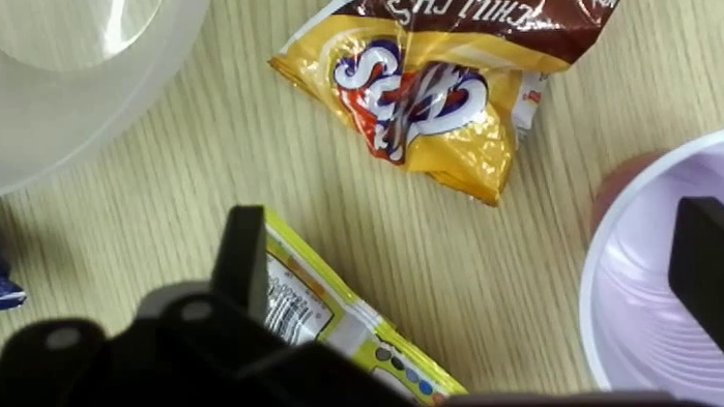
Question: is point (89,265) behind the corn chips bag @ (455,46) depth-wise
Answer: yes

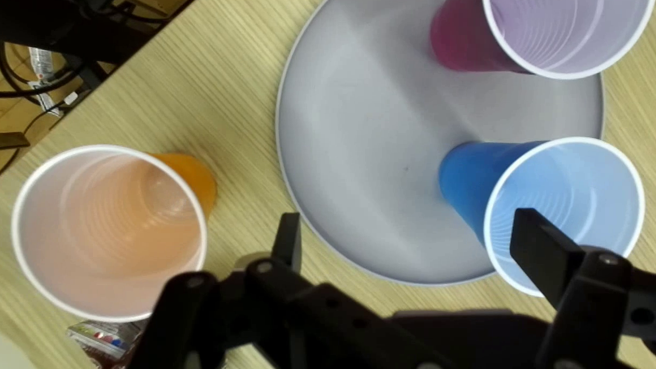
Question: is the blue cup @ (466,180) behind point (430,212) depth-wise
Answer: no

